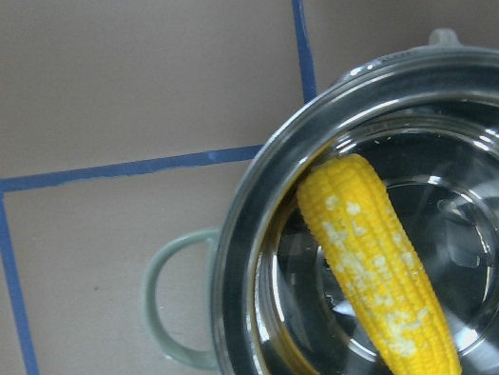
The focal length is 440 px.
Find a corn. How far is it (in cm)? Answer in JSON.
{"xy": [347, 211], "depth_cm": 23.9}
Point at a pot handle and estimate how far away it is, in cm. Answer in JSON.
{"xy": [193, 357], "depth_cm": 22.0}
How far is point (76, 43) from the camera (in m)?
0.322
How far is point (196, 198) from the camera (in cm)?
33.4
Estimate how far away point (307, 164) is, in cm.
21.0
